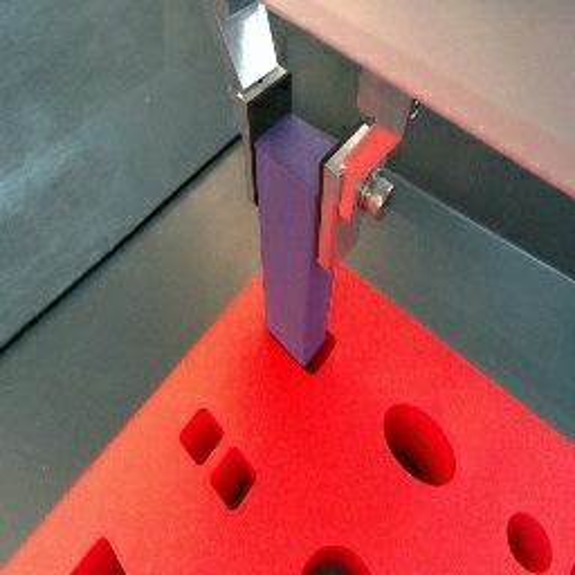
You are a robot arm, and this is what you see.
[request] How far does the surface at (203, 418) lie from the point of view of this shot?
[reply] Approx. 19.4 cm.
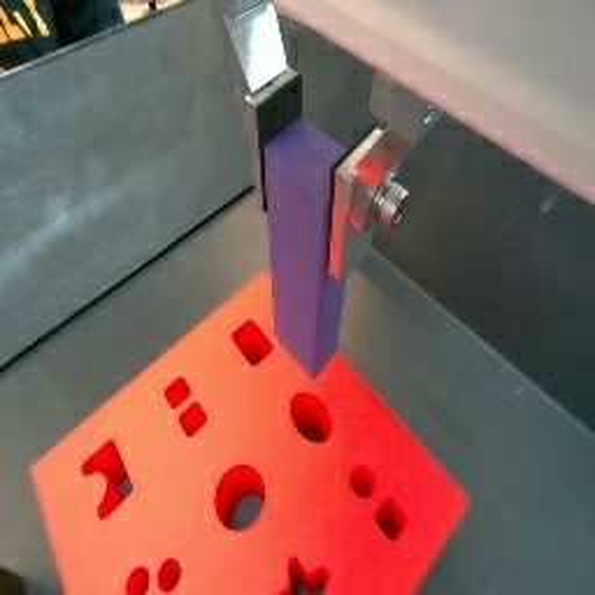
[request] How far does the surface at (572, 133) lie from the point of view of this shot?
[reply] Approx. 5.9 cm.
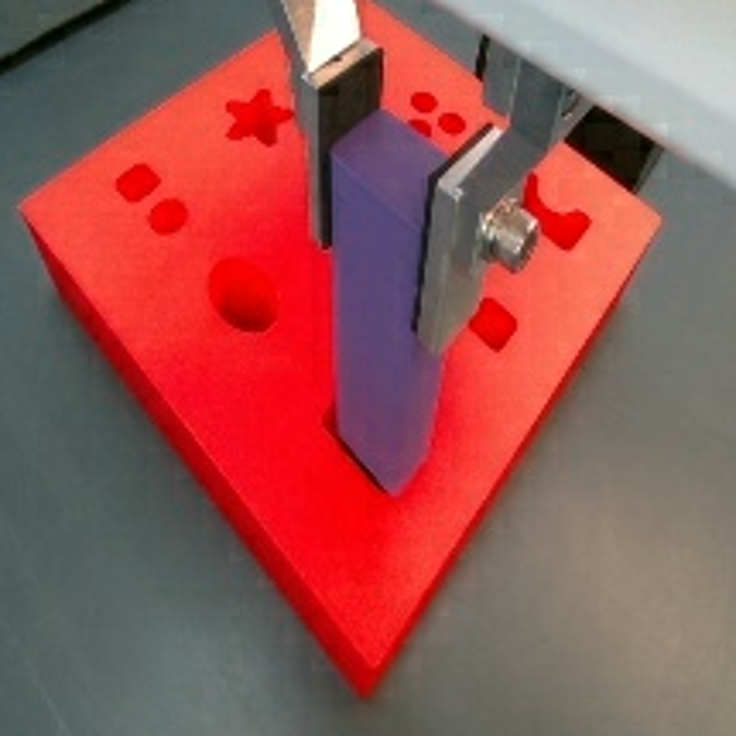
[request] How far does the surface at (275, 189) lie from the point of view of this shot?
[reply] Approx. 26.6 cm.
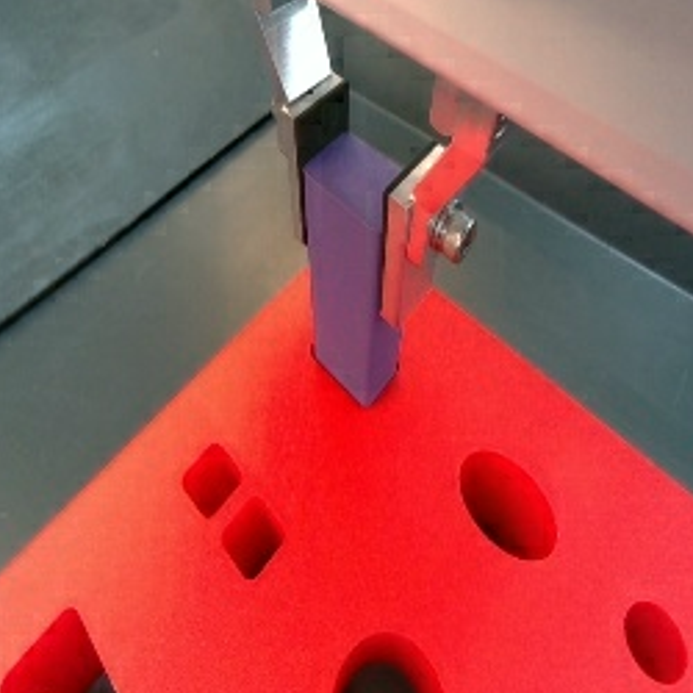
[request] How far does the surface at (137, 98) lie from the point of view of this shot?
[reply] Approx. 30.3 cm.
